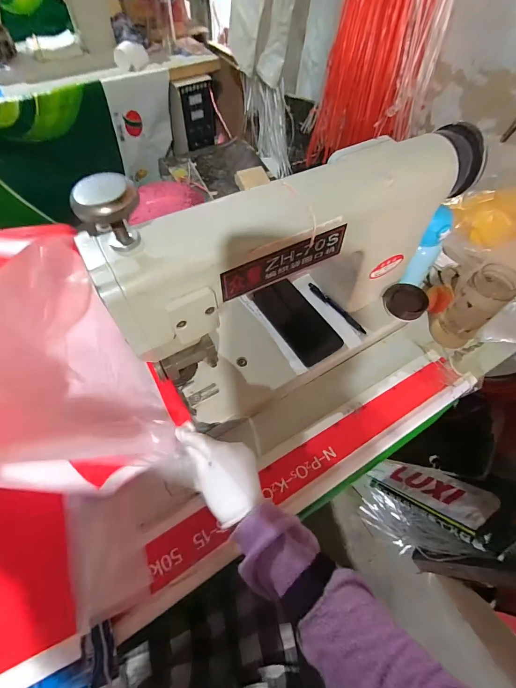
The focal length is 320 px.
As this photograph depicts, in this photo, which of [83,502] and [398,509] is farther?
[398,509]

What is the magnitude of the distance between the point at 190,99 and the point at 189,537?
153.9 cm

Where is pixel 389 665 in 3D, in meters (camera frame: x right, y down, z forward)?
(0.110, 0.268, 0.265)

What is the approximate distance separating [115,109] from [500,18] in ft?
3.945

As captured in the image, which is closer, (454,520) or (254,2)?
(454,520)

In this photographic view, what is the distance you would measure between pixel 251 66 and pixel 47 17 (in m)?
1.281

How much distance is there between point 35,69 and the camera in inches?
45.49

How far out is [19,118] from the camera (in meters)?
1.081

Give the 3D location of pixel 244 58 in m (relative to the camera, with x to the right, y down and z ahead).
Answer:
(-0.051, -1.045, 1.163)

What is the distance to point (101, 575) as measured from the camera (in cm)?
39.0

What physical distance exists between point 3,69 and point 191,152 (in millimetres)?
678

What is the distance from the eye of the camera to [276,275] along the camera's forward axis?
1.226 feet

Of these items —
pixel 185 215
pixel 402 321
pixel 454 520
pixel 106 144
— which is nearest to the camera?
pixel 185 215

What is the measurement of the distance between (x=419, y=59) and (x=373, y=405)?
2.567 ft

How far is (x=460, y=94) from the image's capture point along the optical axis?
0.753m

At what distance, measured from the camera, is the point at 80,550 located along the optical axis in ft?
1.293

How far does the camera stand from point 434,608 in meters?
0.896

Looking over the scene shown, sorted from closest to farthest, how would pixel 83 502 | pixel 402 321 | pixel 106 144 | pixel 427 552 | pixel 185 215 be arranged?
pixel 185 215 → pixel 83 502 → pixel 402 321 → pixel 427 552 → pixel 106 144

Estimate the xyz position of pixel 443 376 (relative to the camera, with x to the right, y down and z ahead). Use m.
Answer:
(0.318, 0.055, 0.546)

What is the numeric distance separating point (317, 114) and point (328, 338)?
725mm

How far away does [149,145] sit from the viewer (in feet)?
4.596

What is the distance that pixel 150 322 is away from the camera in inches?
12.84

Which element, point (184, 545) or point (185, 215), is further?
point (184, 545)
